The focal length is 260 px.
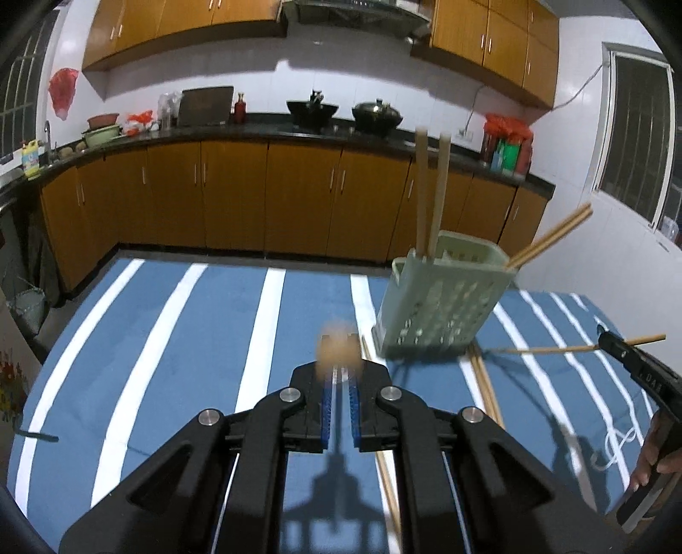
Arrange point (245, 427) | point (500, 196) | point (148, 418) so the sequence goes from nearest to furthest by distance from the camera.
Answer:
point (245, 427) < point (148, 418) < point (500, 196)

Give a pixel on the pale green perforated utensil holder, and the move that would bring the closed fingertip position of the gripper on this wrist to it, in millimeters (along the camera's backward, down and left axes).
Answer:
[443, 307], offset (-130, -2, -109)

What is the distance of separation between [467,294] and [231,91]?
193.9 centimetres

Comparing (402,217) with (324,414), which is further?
(402,217)

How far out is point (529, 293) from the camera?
497 mm

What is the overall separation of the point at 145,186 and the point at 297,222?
3.276 feet

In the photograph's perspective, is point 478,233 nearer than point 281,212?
No

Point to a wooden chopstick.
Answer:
(337,347)

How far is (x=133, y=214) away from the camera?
128.0 cm

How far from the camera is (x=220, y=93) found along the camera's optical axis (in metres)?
1.37

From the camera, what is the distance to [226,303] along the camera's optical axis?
1.089 ft

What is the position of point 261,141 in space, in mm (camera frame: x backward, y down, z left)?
(-1169, -687, 402)

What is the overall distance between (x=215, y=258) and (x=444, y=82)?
6.752 feet

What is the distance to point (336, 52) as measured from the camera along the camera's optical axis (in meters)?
1.32

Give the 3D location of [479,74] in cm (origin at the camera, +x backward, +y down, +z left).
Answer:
(-127.5, -146.0, -100.6)

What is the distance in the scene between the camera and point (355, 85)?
147.4 cm

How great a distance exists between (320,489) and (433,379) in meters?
0.18

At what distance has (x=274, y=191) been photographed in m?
1.34

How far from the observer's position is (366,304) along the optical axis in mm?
383
